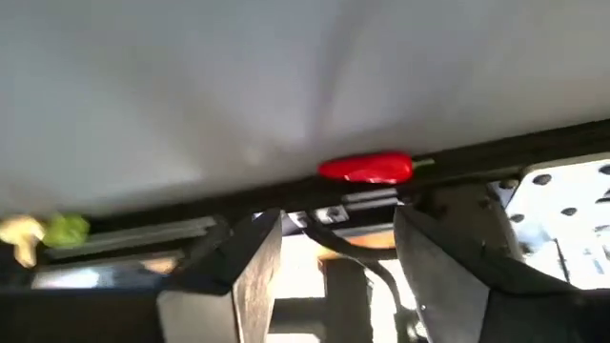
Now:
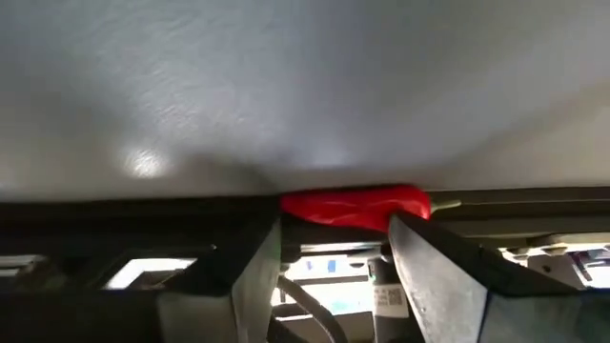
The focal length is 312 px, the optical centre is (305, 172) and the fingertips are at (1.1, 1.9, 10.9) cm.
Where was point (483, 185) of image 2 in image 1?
[461, 141]
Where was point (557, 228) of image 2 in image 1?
[527, 159]
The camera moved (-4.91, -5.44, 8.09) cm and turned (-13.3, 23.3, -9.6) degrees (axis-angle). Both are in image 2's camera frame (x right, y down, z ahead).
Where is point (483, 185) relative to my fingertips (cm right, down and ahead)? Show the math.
Match in image 1: (461, 141)
Lens distortion: small
Corrected for the turn = (461, 141) rotated by (13.3, -23.3, 9.6) degrees = (335, 87)
Disparity in x = 335 − 483 = -148 px
Pixels from centre = 335 − 305 = 30 px
Depth = (focal length × move right − pixels from centre × move ahead) ÷ disparity = (312 × (-4.91) − 30 × 8.09) ÷ (-148) = (-1531.92 − 242.7) ÷ (-148) = -1774.62 ÷ (-148) = 12.0 cm
Right of the camera = (x − centre x) × depth ÷ focal length = (483 − 305) × 12.0 ÷ 312 = 6.8 cm
Down from the camera = (y − centre y) × depth ÷ focal length = (185 − 172) × 12.0 ÷ 312 = 0.5 cm
From the fingertips = (right, down, depth) − fingertips = (6.8, 0.5, 12.0) − (1.1, 1.9, 10.9) = (5.7, -1.4, 1.1) cm
If I closed now, would that point be between the fingertips? no
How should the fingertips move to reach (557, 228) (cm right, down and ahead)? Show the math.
Match in image 1: (527, 159)
Lens distortion: small
Corrected for the turn = (527, 159) rotated by (13.3, -23.3, 9.6) degrees = (380, 115)
Disparity in x = 380 − 557 = -177 px
Pixels from centre = 380 − 305 = 75 px
Depth = (focal length × move right − pixels from centre × move ahead) ÷ disparity = (312 × (-4.91) − 75 × 8.09) ÷ (-177) = (-1531.92 − 606.75) ÷ (-177) = -2138.67 ÷ (-177) = 12.1 cm
Right of the camera = (x − centre x) × depth ÷ focal length = (557 − 305) × 12.1 ÷ 312 = 9.8 cm
Down from the camera = (y − centre y) × depth ÷ focal length = (228 − 172) × 12.1 ÷ 312 = 2.2 cm
From the fingertips = (right, down, depth) − fingertips = (9.8, 2.2, 12.1) − (1.1, 1.9, 10.9) = (8.7, 0.3, 1.2) cm
If I closed now, would that point be between the fingertips? no
